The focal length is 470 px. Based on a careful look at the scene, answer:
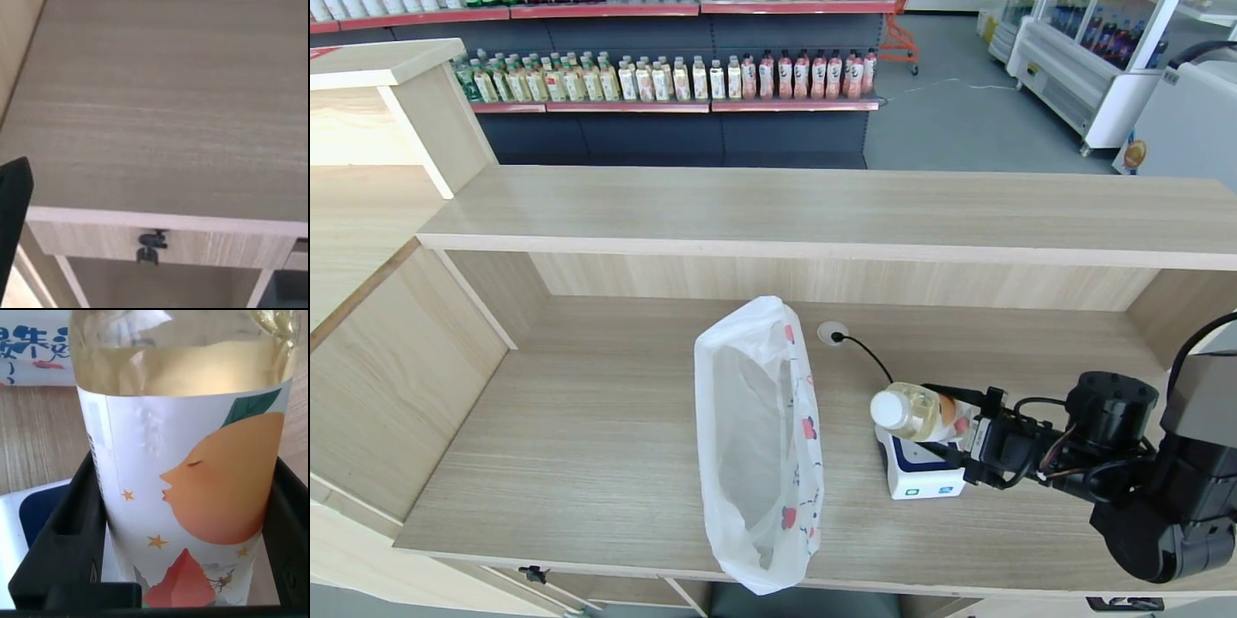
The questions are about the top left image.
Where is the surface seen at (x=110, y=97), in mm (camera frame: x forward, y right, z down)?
(518, -48, -60)

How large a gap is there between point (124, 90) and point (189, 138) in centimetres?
9.7

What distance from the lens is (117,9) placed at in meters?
0.609

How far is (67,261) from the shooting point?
0.617 m

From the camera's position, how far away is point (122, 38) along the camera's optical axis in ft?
1.887

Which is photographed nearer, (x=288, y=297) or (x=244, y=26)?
(x=244, y=26)

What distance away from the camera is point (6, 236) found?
0.362 ft

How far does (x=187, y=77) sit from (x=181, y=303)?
1.915 feet

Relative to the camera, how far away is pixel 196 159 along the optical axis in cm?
46.5

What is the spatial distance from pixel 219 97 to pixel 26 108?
0.208m

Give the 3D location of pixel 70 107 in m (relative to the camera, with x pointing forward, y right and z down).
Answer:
(0.509, -0.090, -0.049)

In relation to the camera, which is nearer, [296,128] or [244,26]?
[296,128]

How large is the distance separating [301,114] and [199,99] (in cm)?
11.0

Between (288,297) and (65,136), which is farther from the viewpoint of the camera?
(288,297)

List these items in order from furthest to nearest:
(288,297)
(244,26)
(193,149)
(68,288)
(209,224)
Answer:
(288,297)
(68,288)
(244,26)
(193,149)
(209,224)

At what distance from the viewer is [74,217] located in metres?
0.440

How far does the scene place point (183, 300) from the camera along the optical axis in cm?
96.3

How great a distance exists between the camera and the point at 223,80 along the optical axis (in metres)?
0.533

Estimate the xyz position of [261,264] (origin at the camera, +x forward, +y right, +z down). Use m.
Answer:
(0.538, 0.126, 0.130)

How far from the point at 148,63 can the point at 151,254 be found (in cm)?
21.9

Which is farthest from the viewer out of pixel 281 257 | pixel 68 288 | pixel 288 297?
pixel 288 297

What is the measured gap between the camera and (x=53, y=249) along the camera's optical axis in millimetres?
546
